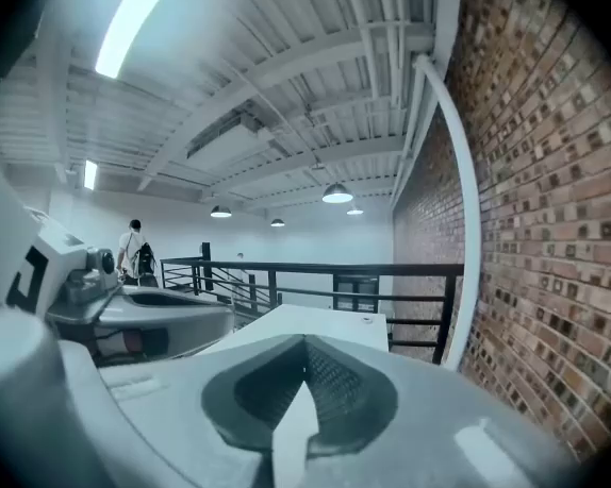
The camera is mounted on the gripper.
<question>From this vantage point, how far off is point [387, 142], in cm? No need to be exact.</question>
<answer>238cm</answer>
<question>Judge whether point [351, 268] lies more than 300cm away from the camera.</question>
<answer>No</answer>
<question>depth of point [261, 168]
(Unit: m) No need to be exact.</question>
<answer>3.40m</answer>
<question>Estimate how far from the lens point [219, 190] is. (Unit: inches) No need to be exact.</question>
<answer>157in</answer>
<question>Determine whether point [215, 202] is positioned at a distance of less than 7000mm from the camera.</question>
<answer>Yes</answer>
